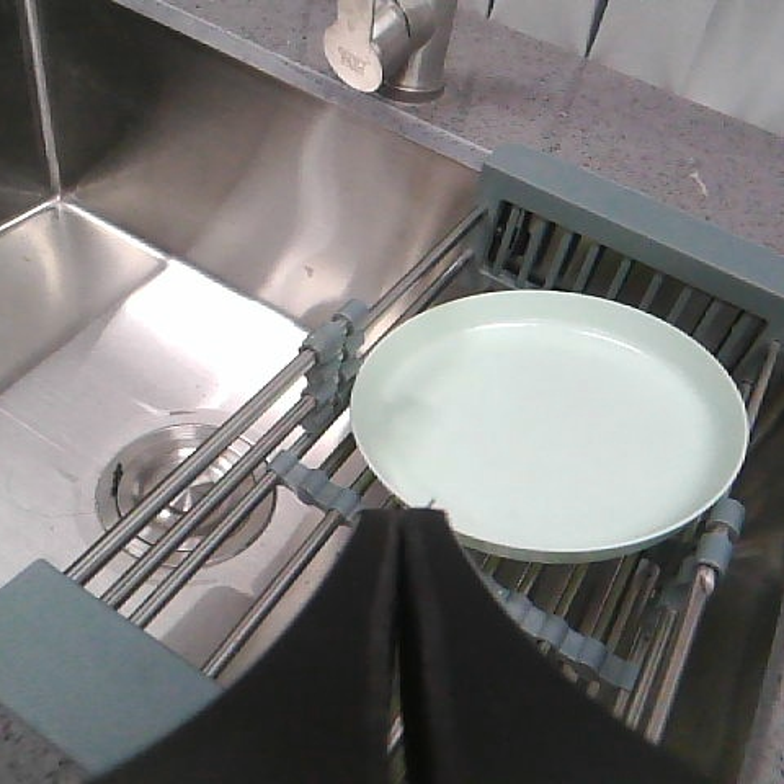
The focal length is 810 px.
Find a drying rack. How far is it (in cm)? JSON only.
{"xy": [547, 224], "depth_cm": 45.0}
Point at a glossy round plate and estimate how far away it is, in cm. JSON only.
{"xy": [570, 428], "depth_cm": 37.9}
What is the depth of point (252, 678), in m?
0.07
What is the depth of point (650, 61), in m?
0.56
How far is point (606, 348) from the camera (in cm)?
41.2
